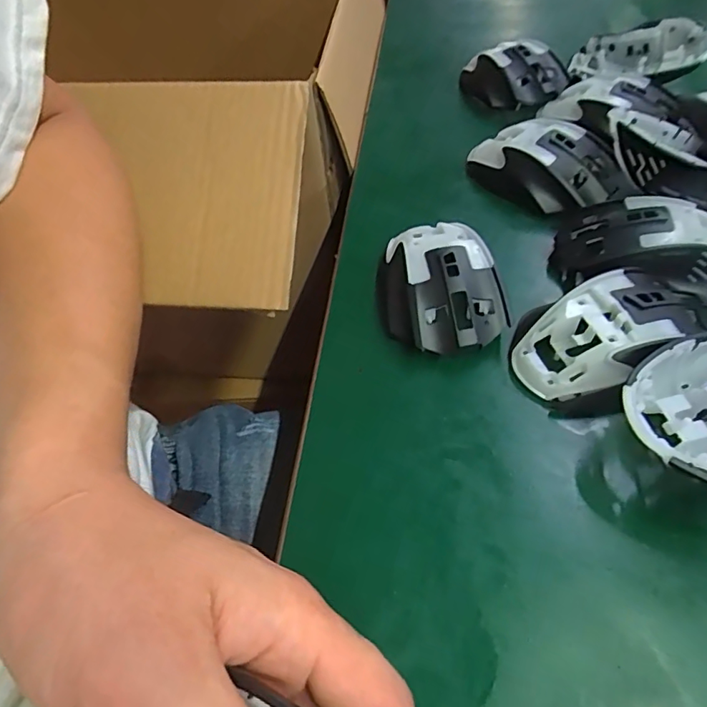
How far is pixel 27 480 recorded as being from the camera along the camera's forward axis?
16.1 centimetres

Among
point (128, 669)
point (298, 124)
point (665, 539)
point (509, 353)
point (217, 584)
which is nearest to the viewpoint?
point (128, 669)

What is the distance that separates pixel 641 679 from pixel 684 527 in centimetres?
7.2

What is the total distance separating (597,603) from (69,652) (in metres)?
0.208

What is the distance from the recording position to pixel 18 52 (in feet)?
0.843

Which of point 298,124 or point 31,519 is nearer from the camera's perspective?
point 31,519

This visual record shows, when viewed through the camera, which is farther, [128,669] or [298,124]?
[298,124]

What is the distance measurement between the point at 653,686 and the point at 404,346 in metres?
0.199

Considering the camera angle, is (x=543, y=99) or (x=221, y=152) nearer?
(x=221, y=152)

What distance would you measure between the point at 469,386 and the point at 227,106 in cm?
27.8

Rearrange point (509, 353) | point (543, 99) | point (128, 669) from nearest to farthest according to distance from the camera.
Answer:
point (128, 669) < point (509, 353) < point (543, 99)

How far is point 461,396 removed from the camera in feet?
0.967

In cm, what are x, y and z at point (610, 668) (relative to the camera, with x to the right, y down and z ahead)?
(10.6, 13.0, 21.3)

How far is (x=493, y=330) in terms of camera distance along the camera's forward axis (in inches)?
11.89

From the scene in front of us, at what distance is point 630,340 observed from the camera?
0.873 ft

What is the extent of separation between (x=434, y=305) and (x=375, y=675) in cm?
19.9

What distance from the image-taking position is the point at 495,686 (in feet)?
0.687

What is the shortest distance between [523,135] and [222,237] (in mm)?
237

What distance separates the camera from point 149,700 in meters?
0.122

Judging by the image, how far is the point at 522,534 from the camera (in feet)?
0.807

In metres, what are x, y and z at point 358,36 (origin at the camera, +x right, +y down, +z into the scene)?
(0.007, -0.431, 0.701)

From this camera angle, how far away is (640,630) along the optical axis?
0.727 feet

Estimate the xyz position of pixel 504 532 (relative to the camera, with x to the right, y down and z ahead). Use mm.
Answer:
(72, 86, 247)
